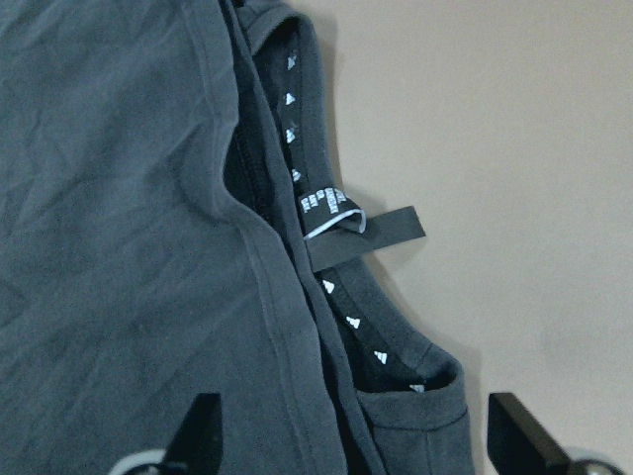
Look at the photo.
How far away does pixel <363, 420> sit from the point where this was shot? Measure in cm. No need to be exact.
Approximately 19 cm.

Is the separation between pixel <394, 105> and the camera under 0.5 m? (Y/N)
Y.

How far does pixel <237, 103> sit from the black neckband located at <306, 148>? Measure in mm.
Approximately 38 mm.

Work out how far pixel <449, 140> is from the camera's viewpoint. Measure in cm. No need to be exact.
Approximately 21 cm.

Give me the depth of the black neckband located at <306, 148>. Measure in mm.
Approximately 217 mm.

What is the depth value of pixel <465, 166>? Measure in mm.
Approximately 203 mm.

